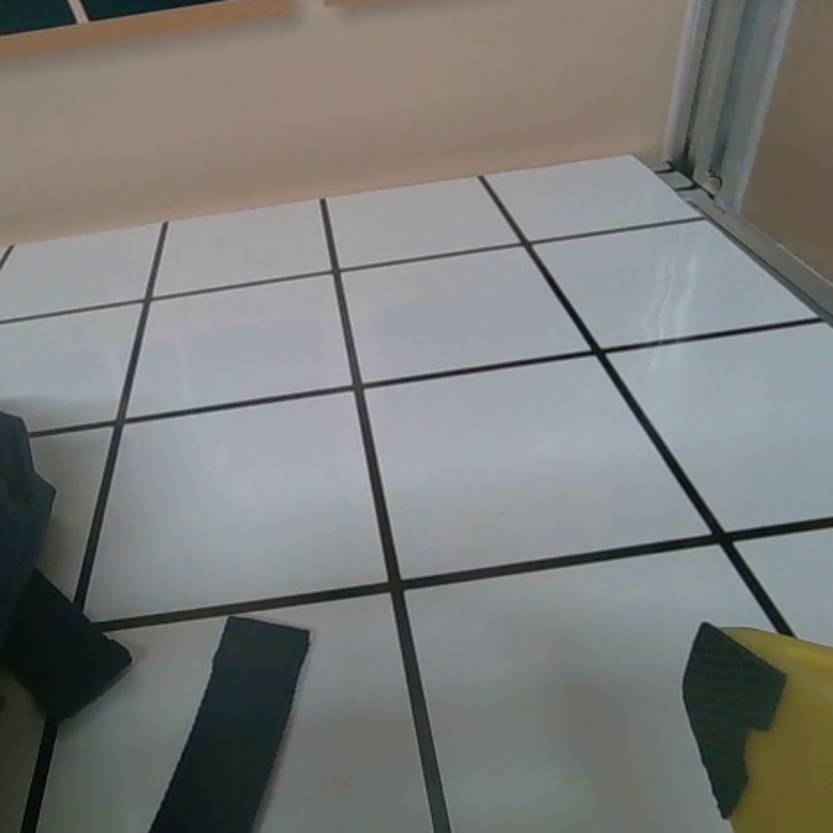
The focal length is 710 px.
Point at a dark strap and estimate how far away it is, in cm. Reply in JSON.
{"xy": [224, 769], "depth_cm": 17.7}
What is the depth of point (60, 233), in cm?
46.8
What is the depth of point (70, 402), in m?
0.310
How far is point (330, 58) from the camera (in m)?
0.422
